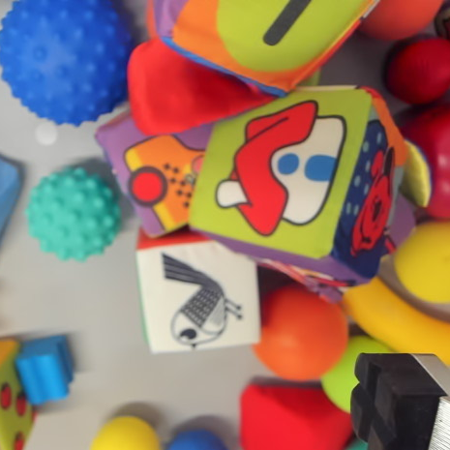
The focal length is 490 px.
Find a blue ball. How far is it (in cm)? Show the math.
Pixel: (195, 448)
Opposite edges: (166, 446), (225, 446)
Span in the image = 225 − 166 = 59 px
True span ≈ 5.0 cm
Depth = focal length × true span / span in the image = 490 × 5.0 / 59 = 41.5 cm
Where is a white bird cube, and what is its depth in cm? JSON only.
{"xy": [197, 295], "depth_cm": 32.7}
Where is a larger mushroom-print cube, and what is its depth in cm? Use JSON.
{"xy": [294, 174], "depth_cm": 22.3}
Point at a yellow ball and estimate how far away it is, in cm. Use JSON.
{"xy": [125, 442], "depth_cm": 39.6}
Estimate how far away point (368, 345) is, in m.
0.39
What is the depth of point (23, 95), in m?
0.30
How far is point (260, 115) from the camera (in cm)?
24.1
